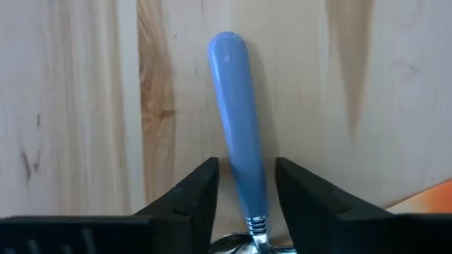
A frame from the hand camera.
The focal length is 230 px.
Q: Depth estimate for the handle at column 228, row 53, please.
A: 8.5 cm
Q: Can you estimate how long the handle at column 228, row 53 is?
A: 7.4 cm
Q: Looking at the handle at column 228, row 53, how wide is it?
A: 1.3 cm
